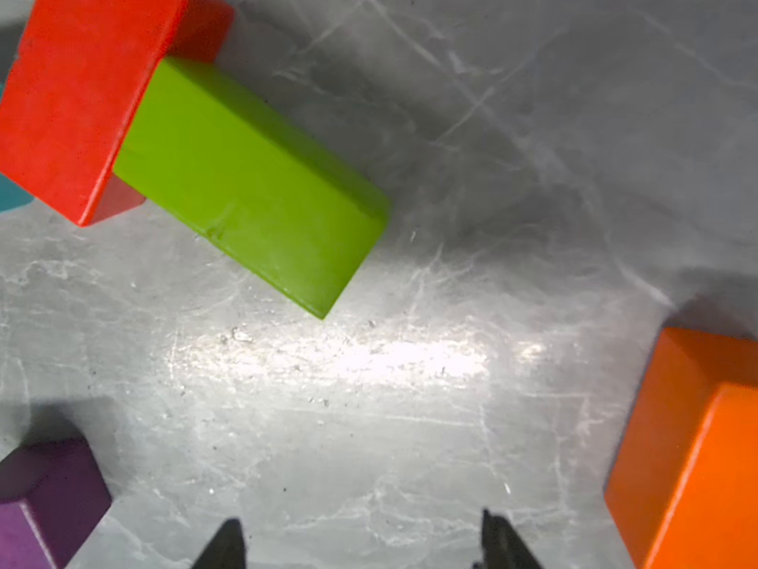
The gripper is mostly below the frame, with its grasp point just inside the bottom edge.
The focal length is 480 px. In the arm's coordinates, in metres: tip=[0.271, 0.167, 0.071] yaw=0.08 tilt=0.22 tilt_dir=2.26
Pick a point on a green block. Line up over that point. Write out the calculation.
Green block: pixel (236, 172)
Going straight down, the gripper lands at: (369, 381)
Error right in the image ≈ -0.030 m
Error up in the image ≈ 0.066 m
Image right, in the arm's axes = (cos(yaw), sin(yaw)) = (cos(0.08), sin(0.08)) = (0.997, 0.080)
Image up, in the arm's axes = (-sin(yaw), cos(yaw)) = (-0.080, 0.997)
Move = error right × image right + error up × image up = -0.030 × (0.997, 0.080) + 0.066 × (-0.080, 0.997) = (-0.035, 0.063) m
Goal = tip + move = (0.271, 0.167) + (-0.035, 0.063) = (0.236, 0.230) m
Distance to move = √((-0.035)² + 0.063²) = 0.072 m
Lined up already (within 0.02 m)? 0.072 ≥ 0.02, so no
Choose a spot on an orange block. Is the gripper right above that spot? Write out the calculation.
Orange block: pixel (732, 420)
Going straight down, the gripper lands at: (369, 381)
Error right in the image ≈ 0.089 m
Error up in the image ≈ 0.012 m (measured parallel to the ground, though from here the point appears below the landing spot)
Image right, in the arm's axes = (cos(yaw), sin(yaw)) = (cos(0.08), sin(0.08)) = (0.997, 0.080)
Image up, in the arm's axes = (-sin(yaw), cos(yaw)) = (-0.080, 0.997)
Move = error right × image right + error up × image up = 0.089 × (0.997, 0.080) + 0.012 × (-0.080, 0.997) = (0.088, 0.019) m
Goal = tip + move = (0.271, 0.167) + (0.088, 0.019) = (0.359, 0.186) m
Distance to move = √(0.088² + 0.019²) = 0.090 m
Lined up (within 0.02 m)? 0.090 ≥ 0.02, so no
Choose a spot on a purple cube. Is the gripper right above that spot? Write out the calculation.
Purple cube: pixel (25, 516)
Going straight down, the gripper lands at: (369, 381)
Error right in the image ≈ -0.106 m
Error up in the image ≈ -0.036 m
Image right, in the arm's axes = (cos(yaw), sin(yaw)) = (cos(0.08), sin(0.08)) = (0.997, 0.080)
Image up, in the arm's axes = (-sin(yaw), cos(yaw)) = (-0.080, 0.997)
Move = error right × image right + error up × image up = -0.106 × (0.997, 0.080) + (-0.036) × (-0.080, 0.997) = (-0.103, -0.044) m
Goal = tip + move = (0.271, 0.167) + (-0.103, -0.044) = (0.168, 0.123) m
Distance to move = √((-0.103)² + (-0.044)²) = 0.112 m
Lined up (within 0.02 m)? 0.112 ≥ 0.02, so no
